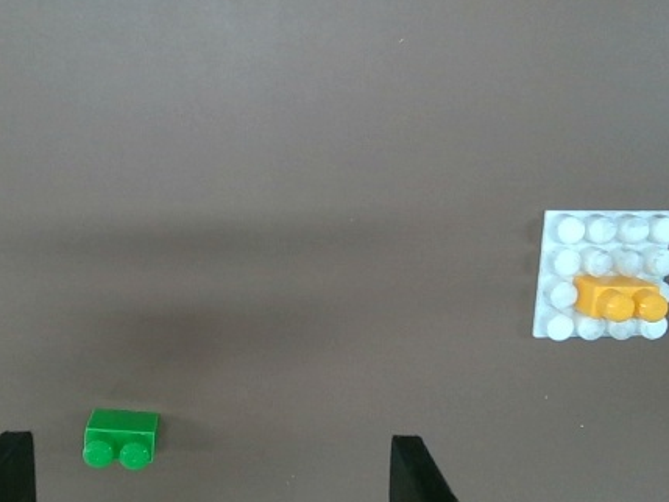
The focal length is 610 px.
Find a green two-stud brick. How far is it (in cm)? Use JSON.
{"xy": [117, 435], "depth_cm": 54.6}
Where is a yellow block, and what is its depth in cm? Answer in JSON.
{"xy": [613, 298], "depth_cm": 54.0}
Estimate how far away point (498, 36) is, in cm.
53.8
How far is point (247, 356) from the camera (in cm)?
57.8
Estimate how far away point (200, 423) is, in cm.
58.8
